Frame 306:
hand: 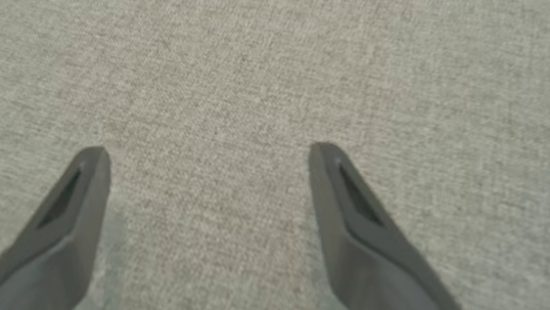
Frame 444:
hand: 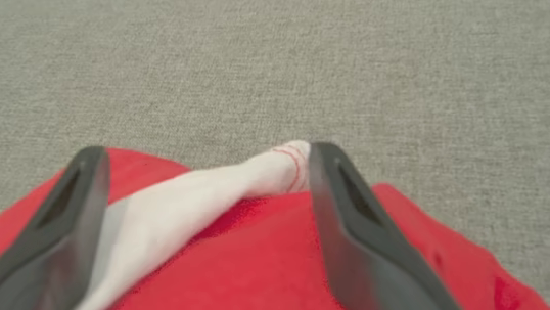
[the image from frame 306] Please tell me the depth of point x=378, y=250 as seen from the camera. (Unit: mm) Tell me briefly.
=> About 83 mm from the camera.
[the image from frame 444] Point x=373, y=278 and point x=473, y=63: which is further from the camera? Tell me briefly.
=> I'd go with point x=473, y=63.
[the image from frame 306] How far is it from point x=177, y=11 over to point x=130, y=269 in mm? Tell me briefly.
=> roughly 90 mm
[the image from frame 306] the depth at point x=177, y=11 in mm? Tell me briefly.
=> Around 162 mm.
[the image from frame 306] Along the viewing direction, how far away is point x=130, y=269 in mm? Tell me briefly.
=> Depth: 109 mm.
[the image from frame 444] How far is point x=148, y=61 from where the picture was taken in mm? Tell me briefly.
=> Estimated at 244 mm.
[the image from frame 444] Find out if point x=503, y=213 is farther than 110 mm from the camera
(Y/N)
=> Y.
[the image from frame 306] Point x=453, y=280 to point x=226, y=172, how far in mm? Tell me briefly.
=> Best guess: 54 mm.
